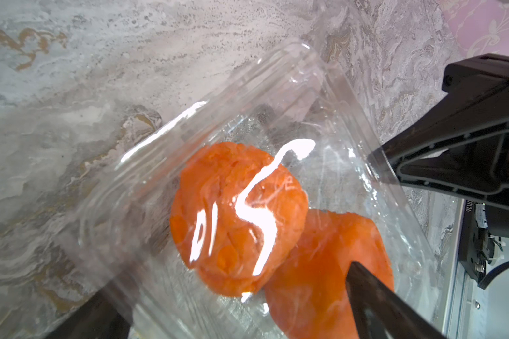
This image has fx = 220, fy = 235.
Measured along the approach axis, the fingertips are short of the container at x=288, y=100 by 0.125 meters.
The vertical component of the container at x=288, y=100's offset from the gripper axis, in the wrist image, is 0.038 meters up.
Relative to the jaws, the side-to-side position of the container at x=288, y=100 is 0.039 meters right.
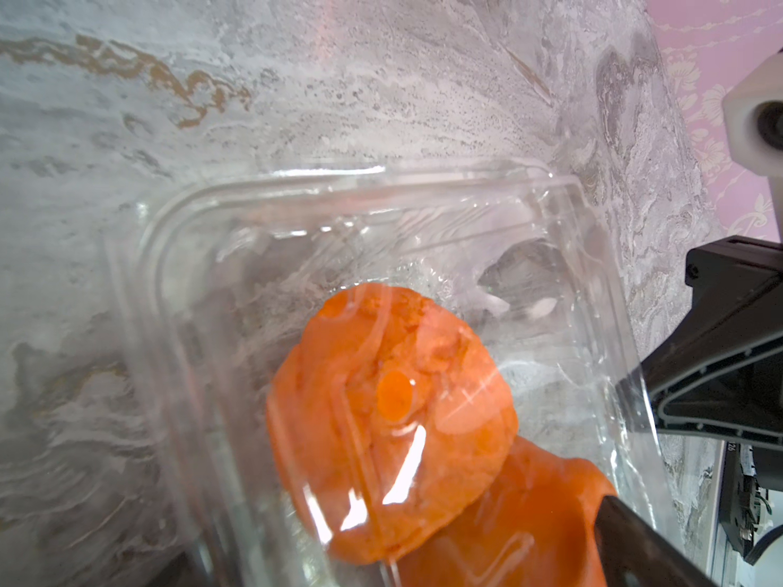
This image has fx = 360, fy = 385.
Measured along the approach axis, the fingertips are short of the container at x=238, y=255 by 0.050 meters.
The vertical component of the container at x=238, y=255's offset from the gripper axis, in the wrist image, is 0.051 meters up.
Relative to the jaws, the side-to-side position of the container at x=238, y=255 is 0.062 meters left.
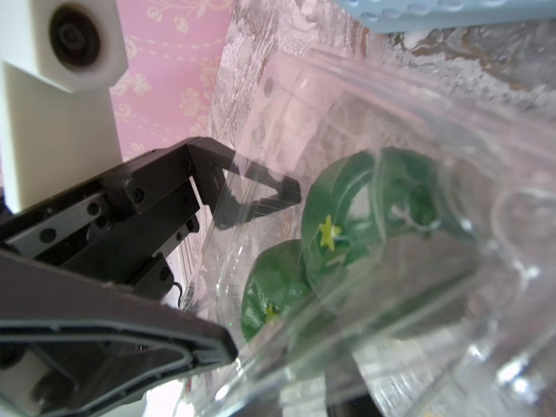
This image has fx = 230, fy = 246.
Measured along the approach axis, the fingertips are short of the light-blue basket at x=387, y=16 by 0.089 meters.
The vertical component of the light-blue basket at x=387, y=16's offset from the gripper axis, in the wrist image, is 0.116 meters up.
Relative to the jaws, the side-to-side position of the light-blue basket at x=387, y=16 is 0.043 meters right.
